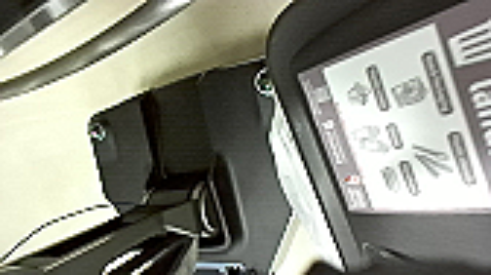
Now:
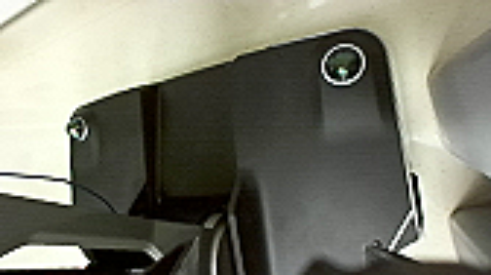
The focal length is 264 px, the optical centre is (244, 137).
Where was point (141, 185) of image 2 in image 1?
[150, 168]
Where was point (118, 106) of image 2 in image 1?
[124, 112]
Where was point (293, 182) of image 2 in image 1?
[247, 157]
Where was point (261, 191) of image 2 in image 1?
[228, 164]
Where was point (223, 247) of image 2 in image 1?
[208, 203]
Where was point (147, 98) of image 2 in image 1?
[145, 104]
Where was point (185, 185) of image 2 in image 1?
[180, 164]
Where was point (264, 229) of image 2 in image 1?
[232, 187]
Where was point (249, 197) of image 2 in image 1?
[221, 167]
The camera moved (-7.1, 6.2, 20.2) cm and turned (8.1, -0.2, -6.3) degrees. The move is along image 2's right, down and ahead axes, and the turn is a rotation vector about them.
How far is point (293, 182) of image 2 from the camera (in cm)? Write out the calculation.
Match in image 1: (247, 157)
Lens distortion: small
With the camera's turn undone = (247, 157) rotated by (-8.1, 0.2, 6.3) degrees = (244, 195)
Shift in x = 244 - 293 = -49 px
Pixels from centre = 244 - 244 = 0 px
Depth = (focal length · move right - pixels from centre · move ahead) / shift = (264 · (-7.1) - 0 · 20.2) / (-49) = (-1874.4 - 0) / (-49) = -1874.4 / (-49) = 38.3 cm
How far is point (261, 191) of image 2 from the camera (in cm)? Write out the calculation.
Match in image 1: (228, 164)
Lens distortion: small
With the camera's turn undone = (228, 164) rotated by (-8.1, 0.2, 6.3) degrees = (224, 200)
Shift in x = 224 - 261 = -37 px
Pixels from centre = 224 - 244 = -20 px
Depth = (focal length · move right - pixels from centre · move ahead) / shift = (264 · (-7.1) - (-20) · 20.2) / (-37) = (-1874.4 - (-404)) / (-37) = -1470.4 / (-37) = 39.7 cm
